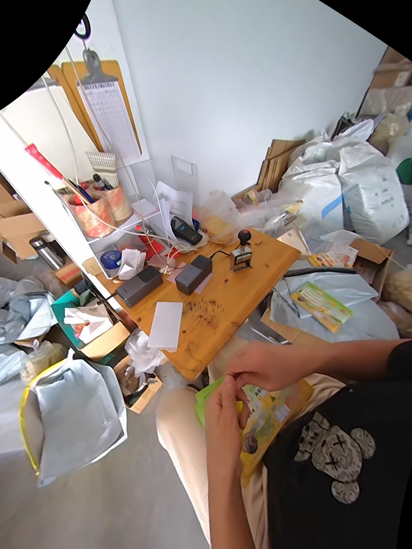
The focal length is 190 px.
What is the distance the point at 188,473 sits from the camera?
0.347m

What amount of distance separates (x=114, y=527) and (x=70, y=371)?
0.553m

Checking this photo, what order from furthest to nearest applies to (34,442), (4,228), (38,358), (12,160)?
(4,228) → (38,358) → (34,442) → (12,160)

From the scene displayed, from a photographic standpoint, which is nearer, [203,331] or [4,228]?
[203,331]

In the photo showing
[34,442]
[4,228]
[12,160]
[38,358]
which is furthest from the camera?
[4,228]

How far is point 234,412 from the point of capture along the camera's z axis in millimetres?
259

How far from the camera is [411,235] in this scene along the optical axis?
1.289m

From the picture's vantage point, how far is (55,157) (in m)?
0.453

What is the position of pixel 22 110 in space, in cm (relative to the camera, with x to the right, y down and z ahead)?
(-38.5, -34.3, 39.0)

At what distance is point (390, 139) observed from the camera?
1.702 meters

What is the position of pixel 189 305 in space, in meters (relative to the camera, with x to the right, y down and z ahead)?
(-0.046, 0.091, 0.540)

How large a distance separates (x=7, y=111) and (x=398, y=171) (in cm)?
212.1

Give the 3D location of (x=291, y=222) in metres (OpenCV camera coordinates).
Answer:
(0.540, -0.327, 1.172)

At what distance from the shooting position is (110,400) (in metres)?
0.704

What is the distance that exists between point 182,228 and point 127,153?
286 mm

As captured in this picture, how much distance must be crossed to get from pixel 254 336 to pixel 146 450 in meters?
0.669

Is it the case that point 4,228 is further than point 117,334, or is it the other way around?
point 4,228

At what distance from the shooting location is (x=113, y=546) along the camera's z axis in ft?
1.939

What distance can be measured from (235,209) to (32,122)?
61.0 centimetres

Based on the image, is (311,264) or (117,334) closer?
(117,334)

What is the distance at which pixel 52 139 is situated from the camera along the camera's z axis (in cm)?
43.4

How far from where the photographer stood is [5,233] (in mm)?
939

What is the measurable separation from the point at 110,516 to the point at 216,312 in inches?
31.33
